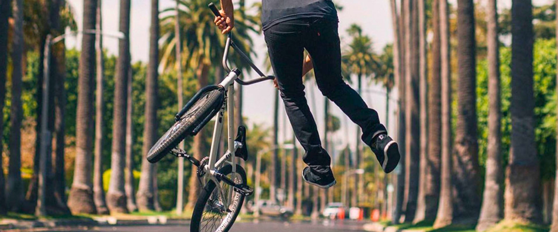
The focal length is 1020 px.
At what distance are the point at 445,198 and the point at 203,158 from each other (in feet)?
102

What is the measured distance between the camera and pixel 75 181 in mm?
41344

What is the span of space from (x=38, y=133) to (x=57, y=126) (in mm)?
1850

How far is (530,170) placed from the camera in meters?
25.9

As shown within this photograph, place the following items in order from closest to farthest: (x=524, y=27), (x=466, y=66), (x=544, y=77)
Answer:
(x=524, y=27) < (x=466, y=66) < (x=544, y=77)

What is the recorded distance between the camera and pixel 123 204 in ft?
160

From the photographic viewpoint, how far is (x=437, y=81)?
4216 cm

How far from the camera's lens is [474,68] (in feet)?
108

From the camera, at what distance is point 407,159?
5269 cm

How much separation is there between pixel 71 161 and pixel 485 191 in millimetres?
48381

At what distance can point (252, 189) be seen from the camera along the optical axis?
18.4ft

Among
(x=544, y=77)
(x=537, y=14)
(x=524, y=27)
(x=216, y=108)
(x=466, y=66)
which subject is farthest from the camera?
(x=537, y=14)

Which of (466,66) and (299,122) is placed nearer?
(299,122)

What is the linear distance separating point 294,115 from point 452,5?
65867mm

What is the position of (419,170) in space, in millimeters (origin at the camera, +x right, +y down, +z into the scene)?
(6681, 2600, 48375)

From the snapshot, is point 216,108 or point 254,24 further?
point 254,24

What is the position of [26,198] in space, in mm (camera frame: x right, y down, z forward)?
(-8683, 2841, 35031)

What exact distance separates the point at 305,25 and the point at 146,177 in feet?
164

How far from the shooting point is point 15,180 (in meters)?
31.5

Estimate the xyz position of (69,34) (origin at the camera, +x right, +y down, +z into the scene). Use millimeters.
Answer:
(-7269, -2824, 35438)

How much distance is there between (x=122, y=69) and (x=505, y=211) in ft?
85.9

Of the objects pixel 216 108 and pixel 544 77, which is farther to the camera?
pixel 544 77

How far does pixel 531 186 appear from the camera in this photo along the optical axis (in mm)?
25953
